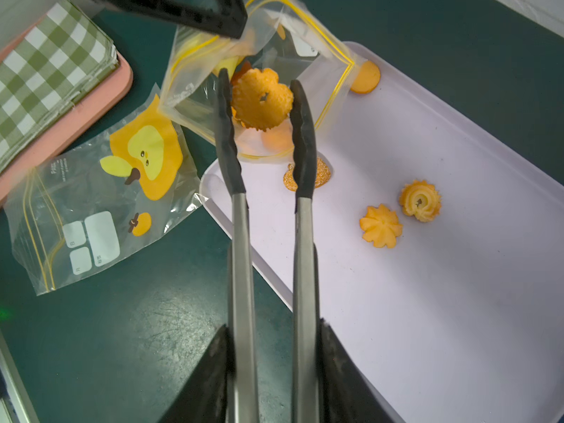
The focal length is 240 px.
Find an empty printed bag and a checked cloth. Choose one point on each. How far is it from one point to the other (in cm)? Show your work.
Empty printed bag: at (100, 205), depth ≈ 30.9 cm
Checked cloth: at (17, 94), depth ≈ 35.9 cm
Difference in the image plane ≈ 22.5 cm
Depth difference = 35.9 − 30.9 = 5.0 cm
Distance = √(difference in the image plane² + depth difference²) = √(22.5² + 5.0²) = 23.0 cm
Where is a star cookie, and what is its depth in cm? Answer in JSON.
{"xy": [381, 226], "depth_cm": 25.0}
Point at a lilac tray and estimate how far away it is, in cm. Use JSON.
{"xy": [455, 292], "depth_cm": 23.6}
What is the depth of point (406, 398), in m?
0.22
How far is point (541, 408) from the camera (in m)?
0.21
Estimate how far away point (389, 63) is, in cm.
30.1
